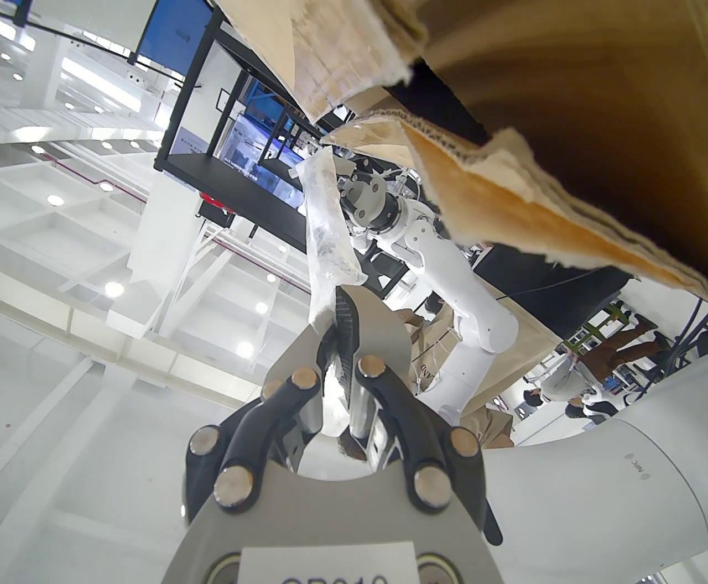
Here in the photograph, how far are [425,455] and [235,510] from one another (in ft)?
0.155

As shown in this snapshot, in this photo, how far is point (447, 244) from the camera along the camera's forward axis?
1.612 ft

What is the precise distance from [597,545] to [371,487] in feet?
1.551

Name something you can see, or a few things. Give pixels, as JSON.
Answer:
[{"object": "clear plastic strip", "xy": [326, 221]}, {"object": "box", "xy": [581, 83]}]

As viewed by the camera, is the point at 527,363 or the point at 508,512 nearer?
the point at 508,512

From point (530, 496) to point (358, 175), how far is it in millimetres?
515

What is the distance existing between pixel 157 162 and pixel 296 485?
0.820 meters

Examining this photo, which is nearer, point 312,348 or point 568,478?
point 312,348

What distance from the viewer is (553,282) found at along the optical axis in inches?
28.71

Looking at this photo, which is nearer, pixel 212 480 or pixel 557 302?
pixel 212 480

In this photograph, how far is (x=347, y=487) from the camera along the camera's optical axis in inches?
2.53

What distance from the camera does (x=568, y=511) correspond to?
0.340 m

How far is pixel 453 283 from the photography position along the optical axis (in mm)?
510

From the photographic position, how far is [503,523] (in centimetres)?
36.2

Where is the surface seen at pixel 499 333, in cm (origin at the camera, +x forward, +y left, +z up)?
(52.6, -30.2, -8.0)

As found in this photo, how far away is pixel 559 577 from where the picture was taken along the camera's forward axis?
295 millimetres

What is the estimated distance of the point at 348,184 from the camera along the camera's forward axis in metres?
0.348

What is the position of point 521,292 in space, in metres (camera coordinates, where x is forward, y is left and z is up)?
(0.764, -0.509, 0.002)
